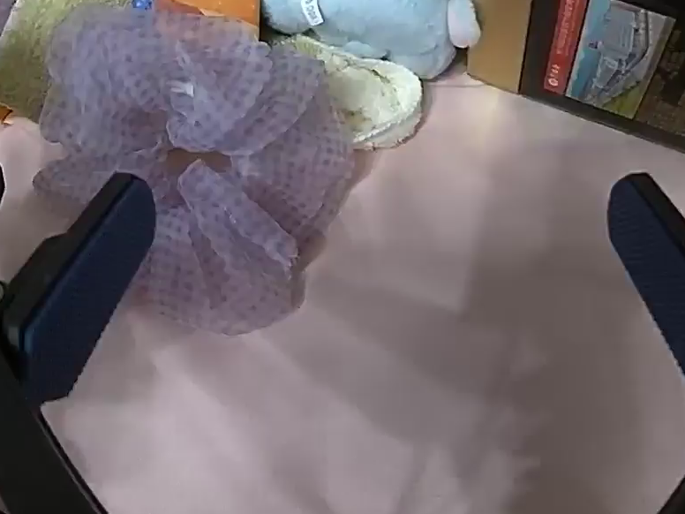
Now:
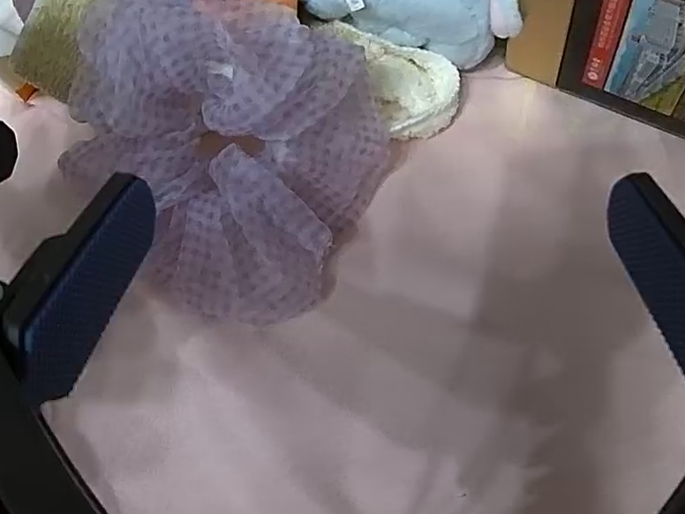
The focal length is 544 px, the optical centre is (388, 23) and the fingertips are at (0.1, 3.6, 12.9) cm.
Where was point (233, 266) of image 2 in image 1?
[203, 278]
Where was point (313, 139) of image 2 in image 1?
[277, 153]
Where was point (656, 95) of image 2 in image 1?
[617, 100]
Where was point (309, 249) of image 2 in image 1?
[276, 260]
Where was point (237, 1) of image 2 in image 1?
[198, 20]
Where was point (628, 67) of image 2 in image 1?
[587, 73]
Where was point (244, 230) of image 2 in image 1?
[212, 244]
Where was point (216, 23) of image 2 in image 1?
[176, 43]
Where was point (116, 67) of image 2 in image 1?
[81, 89]
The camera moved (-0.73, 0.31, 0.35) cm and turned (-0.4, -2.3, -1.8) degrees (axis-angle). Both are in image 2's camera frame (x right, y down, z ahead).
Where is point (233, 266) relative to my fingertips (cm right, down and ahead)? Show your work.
Match in image 1: (203, 278)
Lens distortion: too large to triangulate
Depth by eye ≈ 15.3 cm
Right of the camera ≈ -4.9 cm
Down from the camera ≈ 7.6 cm
Offset = (right, down, depth) - fingertips = (-4.9, 7.6, 15.3) - (0.1, 3.6, 12.9) = (-5.0, 4.0, 2.4) cm
Between the fingers? no
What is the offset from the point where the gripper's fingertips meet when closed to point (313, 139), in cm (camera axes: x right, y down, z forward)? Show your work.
Match in image 1: (277, 153)
Lens distortion: too large to triangulate
Depth by eye ≈ 17.5 cm
Right of the camera = (x - centre x) × depth / focal length = (313 - 388) × 17.5 / 544 = -2.4 cm
Down from the camera = (y - centre y) × depth / focal length = (139 - 23) × 17.5 / 544 = 3.7 cm
Offset = (right, down, depth) - fingertips = (-2.4, 3.7, 17.5) - (0.1, 3.6, 12.9) = (-2.5, 0.1, 4.6) cm
Between the fingers? no
